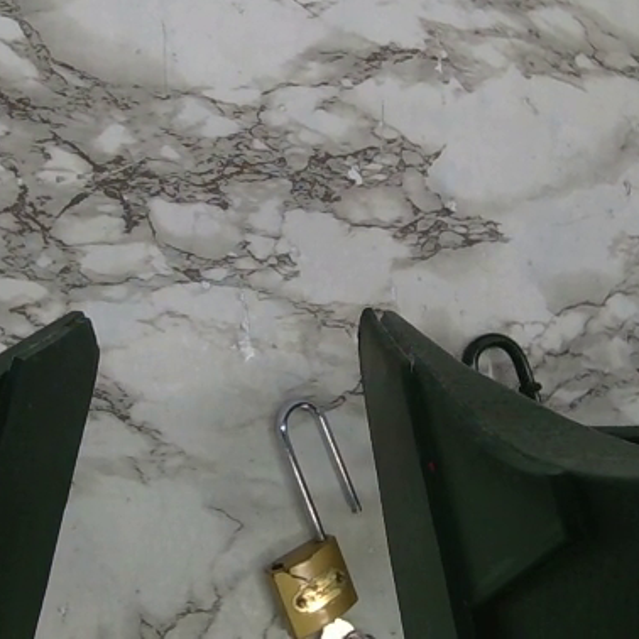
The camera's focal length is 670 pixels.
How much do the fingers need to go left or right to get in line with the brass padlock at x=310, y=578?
Right by 26 mm
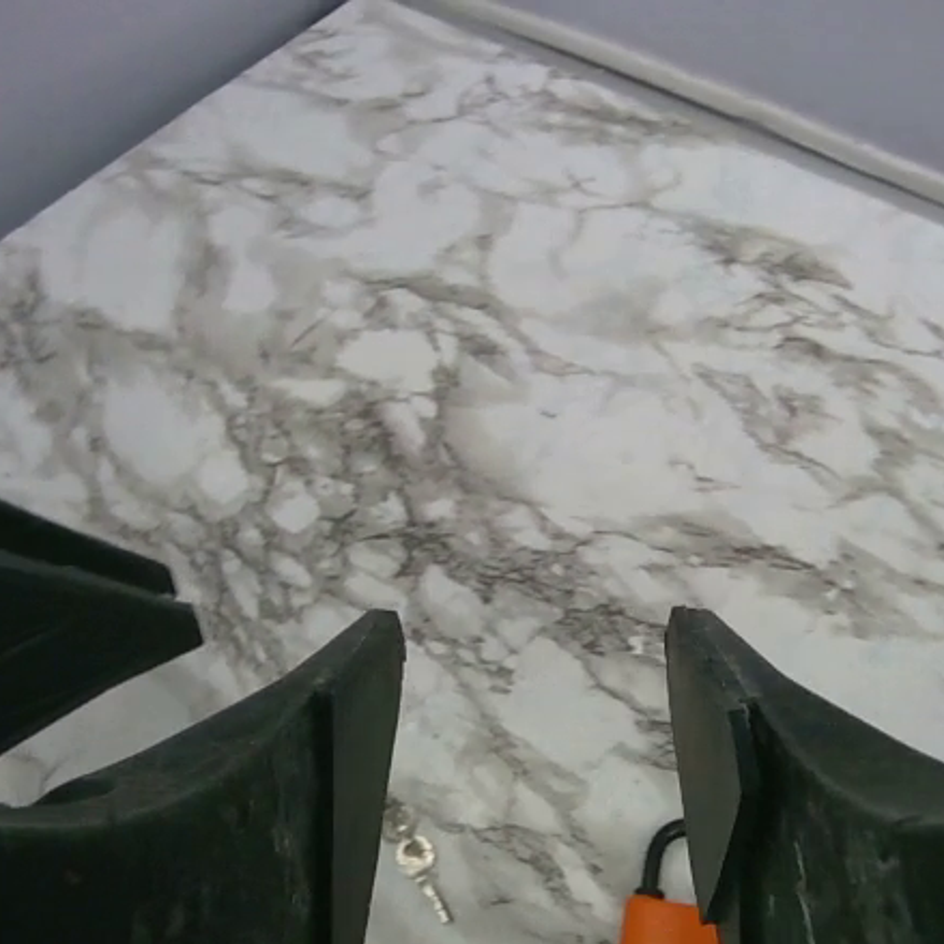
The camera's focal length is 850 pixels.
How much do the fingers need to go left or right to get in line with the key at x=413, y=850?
Left by 53 mm
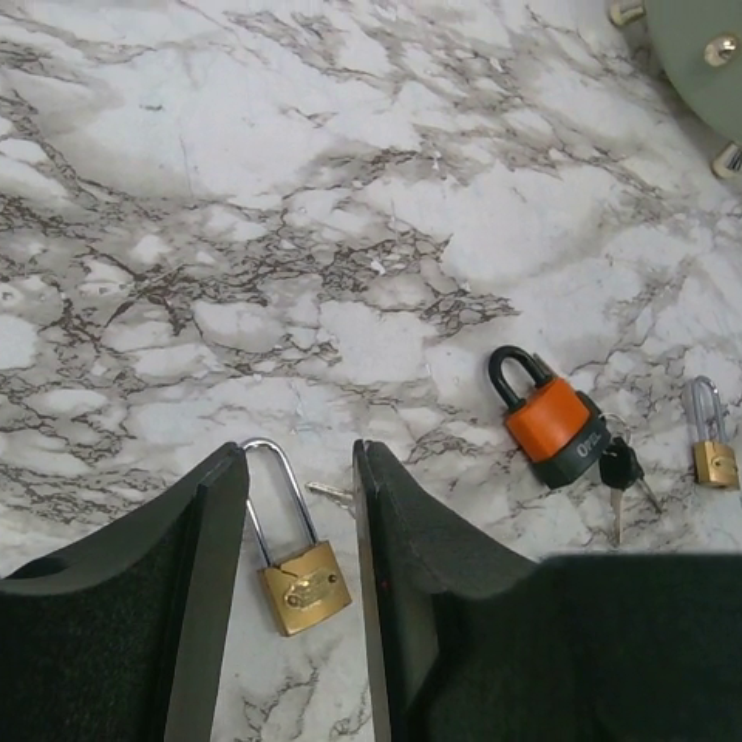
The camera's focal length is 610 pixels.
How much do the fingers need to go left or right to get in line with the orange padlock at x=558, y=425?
Right by 121 mm
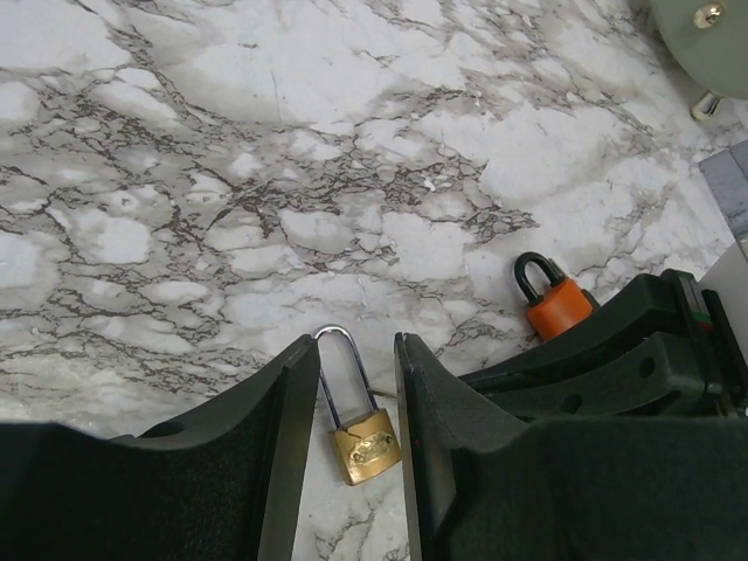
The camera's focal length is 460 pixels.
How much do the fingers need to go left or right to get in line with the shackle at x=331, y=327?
Left by 16 mm
